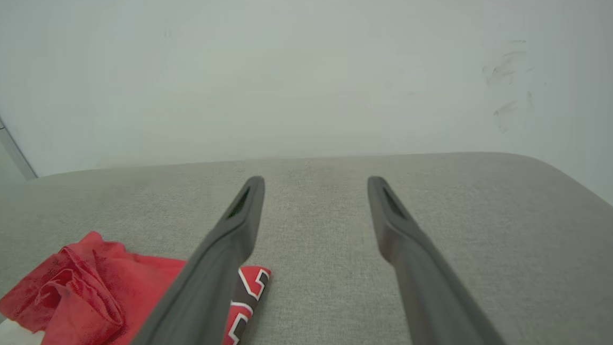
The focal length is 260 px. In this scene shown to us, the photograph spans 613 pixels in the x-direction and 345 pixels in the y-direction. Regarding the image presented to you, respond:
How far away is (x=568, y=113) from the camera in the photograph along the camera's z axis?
551 millimetres

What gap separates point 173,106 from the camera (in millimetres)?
672

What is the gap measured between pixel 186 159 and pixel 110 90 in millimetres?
260

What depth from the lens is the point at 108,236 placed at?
332 millimetres

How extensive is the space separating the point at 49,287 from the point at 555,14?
849 millimetres

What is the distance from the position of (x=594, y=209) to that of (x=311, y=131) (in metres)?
0.51

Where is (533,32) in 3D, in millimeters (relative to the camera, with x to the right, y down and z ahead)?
(455, -280, 493)

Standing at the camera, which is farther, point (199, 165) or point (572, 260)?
point (199, 165)

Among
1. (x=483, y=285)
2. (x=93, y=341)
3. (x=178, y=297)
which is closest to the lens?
(x=178, y=297)

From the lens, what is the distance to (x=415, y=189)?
358 mm

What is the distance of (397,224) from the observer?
0.08 metres

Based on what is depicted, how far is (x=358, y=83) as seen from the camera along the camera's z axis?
58.5cm

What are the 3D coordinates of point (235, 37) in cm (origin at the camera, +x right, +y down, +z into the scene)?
(-15.7, -29.9, 57.2)

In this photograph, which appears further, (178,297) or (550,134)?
(550,134)

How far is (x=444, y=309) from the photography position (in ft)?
0.20

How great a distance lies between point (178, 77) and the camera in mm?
634

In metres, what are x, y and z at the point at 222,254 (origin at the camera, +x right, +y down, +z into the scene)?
(-0.024, 0.024, 0.076)

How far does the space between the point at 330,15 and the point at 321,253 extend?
48.2 centimetres

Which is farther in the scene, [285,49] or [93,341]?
[285,49]

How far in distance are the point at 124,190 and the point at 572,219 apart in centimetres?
64.1

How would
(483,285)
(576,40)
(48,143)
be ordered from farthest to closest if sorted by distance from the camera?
1. (48,143)
2. (576,40)
3. (483,285)

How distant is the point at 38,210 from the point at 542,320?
0.67 metres

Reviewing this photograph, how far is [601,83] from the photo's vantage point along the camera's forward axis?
511mm
